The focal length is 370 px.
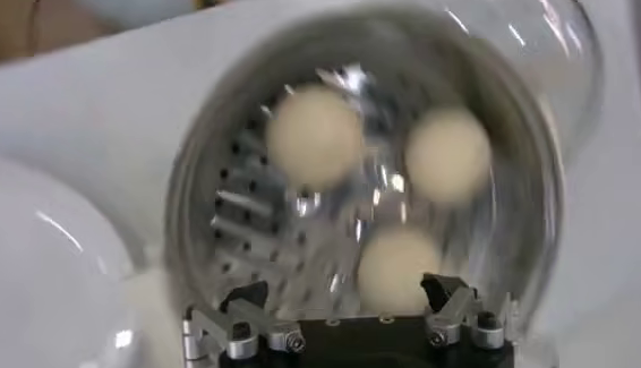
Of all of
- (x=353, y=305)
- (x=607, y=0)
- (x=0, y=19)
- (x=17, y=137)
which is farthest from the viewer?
(x=0, y=19)

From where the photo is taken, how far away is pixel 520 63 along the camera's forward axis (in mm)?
522

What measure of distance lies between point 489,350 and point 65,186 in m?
0.41

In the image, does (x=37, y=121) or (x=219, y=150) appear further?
(x=37, y=121)

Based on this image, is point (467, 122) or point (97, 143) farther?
point (97, 143)

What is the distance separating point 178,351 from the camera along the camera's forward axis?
0.25 meters

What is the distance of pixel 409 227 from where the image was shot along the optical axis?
331 millimetres

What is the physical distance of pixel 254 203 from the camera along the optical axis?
0.30 m

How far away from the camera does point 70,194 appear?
387 millimetres

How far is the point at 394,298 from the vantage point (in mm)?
290

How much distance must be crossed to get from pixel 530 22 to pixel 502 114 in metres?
0.32

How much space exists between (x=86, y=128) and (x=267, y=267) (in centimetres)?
25.7

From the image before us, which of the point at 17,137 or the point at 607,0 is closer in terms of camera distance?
the point at 17,137

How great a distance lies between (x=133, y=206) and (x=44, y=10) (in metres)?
0.97

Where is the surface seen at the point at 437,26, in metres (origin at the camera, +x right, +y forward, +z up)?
(0.078, 0.250, 0.105)

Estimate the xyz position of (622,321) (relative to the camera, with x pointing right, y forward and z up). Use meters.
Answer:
(0.473, 0.562, -0.214)

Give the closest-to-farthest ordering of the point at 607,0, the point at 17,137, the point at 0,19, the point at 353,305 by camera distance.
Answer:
the point at 353,305 < the point at 17,137 < the point at 607,0 < the point at 0,19

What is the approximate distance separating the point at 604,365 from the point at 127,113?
27.40 inches

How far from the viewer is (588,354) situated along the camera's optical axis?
0.53m

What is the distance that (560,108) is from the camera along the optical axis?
21.48 inches

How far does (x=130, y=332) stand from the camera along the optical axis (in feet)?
1.40

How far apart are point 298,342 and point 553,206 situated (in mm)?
238

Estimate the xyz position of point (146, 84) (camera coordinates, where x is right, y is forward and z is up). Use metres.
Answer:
(-0.188, 0.410, 0.108)
